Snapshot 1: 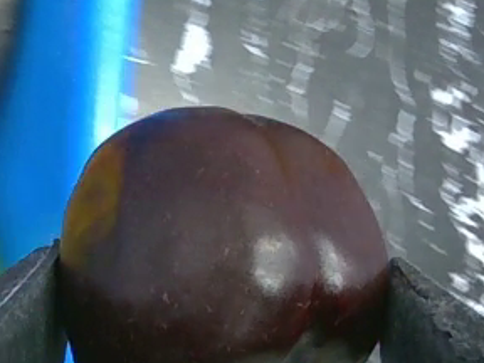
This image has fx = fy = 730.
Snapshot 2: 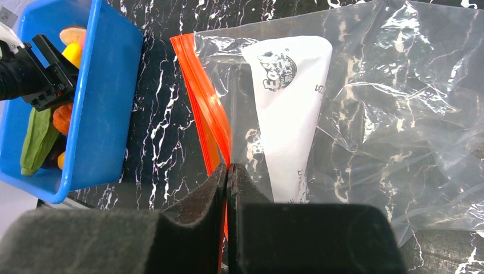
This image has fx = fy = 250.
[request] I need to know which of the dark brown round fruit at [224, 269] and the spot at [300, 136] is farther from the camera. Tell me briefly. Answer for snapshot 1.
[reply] The spot at [300, 136] is further away.
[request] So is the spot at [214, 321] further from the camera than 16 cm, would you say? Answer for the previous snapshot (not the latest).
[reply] No
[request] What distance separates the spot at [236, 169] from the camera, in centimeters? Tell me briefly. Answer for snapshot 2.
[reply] Close to 13.2 cm.
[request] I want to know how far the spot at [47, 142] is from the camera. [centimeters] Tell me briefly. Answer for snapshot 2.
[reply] It's about 51.9 cm away.
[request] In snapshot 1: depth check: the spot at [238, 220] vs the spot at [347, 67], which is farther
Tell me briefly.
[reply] the spot at [347, 67]
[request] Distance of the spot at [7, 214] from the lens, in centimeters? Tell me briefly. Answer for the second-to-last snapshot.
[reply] Depth: 30.3 cm.
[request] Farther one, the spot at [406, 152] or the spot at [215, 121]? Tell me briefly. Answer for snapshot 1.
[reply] The spot at [406, 152], by depth.
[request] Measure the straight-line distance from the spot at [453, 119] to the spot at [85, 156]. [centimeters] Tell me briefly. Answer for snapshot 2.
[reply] About 52.6 cm apart.
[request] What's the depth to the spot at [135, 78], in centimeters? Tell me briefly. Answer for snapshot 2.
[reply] It's roughly 51.8 cm from the lens.
